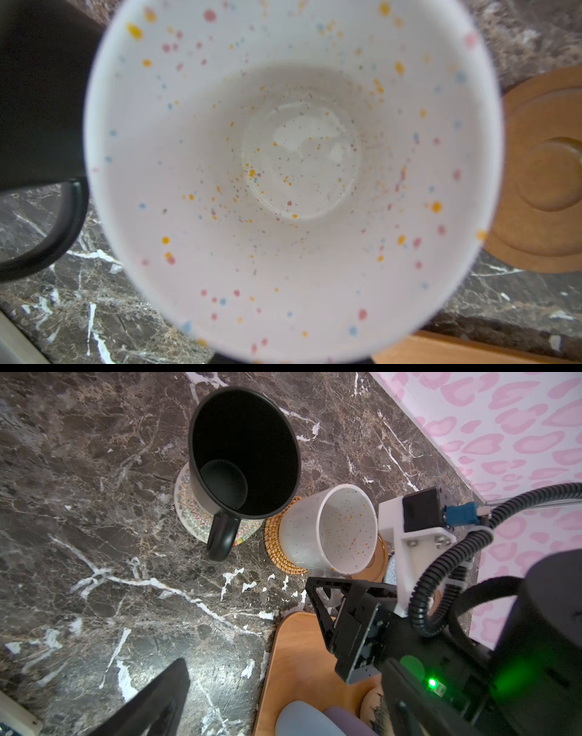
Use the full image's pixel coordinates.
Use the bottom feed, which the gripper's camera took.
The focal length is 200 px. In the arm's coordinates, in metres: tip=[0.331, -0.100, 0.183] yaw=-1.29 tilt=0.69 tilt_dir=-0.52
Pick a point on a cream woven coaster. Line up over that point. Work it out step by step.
Cream woven coaster: at (185, 504)
Going straight down, the gripper lands at: (210, 598)
Offset right in the picture ≈ -0.026 m
Offset up in the picture ≈ 0.100 m
Picture right, in the arm's axes = (cos(yaw), sin(yaw)) = (cos(-1.29), sin(-1.29)) = (0.277, -0.961)
Picture up, in the arm's axes = (-sin(yaw), cos(yaw)) = (0.961, 0.277)
Move = offset right × picture right + offset up × picture up = -0.026 × (0.277, -0.961) + 0.100 × (0.961, 0.277) = (0.089, 0.053) m
Goal = tip + move = (0.331, -0.100) + (0.089, 0.053) = (0.420, -0.047) m
Length of the move = √(0.089² + 0.053²) = 0.104 m
Already lined up (within 0.02 m)? 0.104 ≥ 0.02, so no
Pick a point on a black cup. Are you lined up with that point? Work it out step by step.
Black cup: at (246, 454)
Going straight down, the gripper lands at: (210, 598)
Offset right in the picture ≈ 0.028 m
Offset up in the picture ≈ 0.148 m
Picture right, in the arm's axes = (cos(yaw), sin(yaw)) = (cos(-1.29), sin(-1.29)) = (0.277, -0.961)
Picture up, in the arm's axes = (-sin(yaw), cos(yaw)) = (0.961, 0.277)
Move = offset right × picture right + offset up × picture up = 0.028 × (0.277, -0.961) + 0.148 × (0.961, 0.277) = (0.150, 0.014) m
Goal = tip + move = (0.331, -0.100) + (0.150, 0.014) = (0.481, -0.086) m
Length of the move = √(0.150² + 0.014²) = 0.151 m
Lined up (within 0.02 m)? 0.151 ≥ 0.02, so no
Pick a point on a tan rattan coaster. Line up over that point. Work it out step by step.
Tan rattan coaster: at (276, 548)
Going straight down, the gripper lands at: (210, 598)
Offset right in the picture ≈ 0.086 m
Offset up in the picture ≈ 0.055 m
Picture right, in the arm's axes = (cos(yaw), sin(yaw)) = (cos(-1.29), sin(-1.29)) = (0.277, -0.961)
Picture up, in the arm's axes = (-sin(yaw), cos(yaw)) = (0.961, 0.277)
Move = offset right × picture right + offset up × picture up = 0.086 × (0.277, -0.961) + 0.055 × (0.961, 0.277) = (0.077, -0.067) m
Goal = tip + move = (0.331, -0.100) + (0.077, -0.067) = (0.408, -0.167) m
Length of the move = √(0.077² + (-0.067)²) = 0.102 m
Already lined up (within 0.02 m)? 0.102 ≥ 0.02, so no
